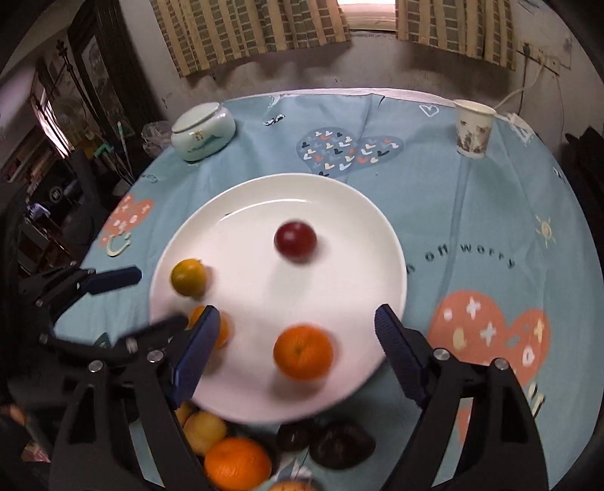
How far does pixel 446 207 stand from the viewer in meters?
0.232

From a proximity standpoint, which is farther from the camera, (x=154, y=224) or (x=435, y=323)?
(x=154, y=224)

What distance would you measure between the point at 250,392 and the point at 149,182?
1.465ft

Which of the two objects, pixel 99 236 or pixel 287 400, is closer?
pixel 287 400

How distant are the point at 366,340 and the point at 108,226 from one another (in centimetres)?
49.6

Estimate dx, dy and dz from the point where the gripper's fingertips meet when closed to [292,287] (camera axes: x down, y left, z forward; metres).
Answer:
(0.001, 0.008, 0.087)

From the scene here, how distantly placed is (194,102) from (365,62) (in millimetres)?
983

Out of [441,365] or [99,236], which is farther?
[99,236]

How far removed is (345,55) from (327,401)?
1.066 metres

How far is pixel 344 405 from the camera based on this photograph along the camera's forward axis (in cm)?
15.1

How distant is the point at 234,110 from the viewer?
51.7cm

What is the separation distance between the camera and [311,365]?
0.478 ft

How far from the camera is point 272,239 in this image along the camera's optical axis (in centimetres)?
25.2

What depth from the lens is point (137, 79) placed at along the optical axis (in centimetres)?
89.6

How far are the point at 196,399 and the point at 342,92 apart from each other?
605mm

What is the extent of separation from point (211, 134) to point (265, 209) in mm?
224

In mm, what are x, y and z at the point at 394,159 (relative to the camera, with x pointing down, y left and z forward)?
(-123, -135, 294)

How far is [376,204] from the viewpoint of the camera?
258mm

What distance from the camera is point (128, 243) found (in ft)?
1.031

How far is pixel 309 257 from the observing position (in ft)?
0.753

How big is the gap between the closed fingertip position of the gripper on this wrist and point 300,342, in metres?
0.038

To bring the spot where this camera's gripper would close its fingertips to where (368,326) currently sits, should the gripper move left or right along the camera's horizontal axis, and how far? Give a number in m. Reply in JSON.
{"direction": "right", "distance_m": 0.054}

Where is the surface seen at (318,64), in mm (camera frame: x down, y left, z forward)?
(-782, -82, 768)

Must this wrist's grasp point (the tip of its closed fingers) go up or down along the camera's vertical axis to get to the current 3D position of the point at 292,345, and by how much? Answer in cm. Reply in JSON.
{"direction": "down", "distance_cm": 3.2}

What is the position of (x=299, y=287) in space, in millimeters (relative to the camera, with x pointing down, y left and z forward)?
(38, 0, 215)

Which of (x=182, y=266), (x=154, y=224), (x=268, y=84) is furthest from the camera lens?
(x=268, y=84)

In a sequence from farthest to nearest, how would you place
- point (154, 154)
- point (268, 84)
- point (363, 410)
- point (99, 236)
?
point (154, 154) > point (268, 84) > point (99, 236) > point (363, 410)
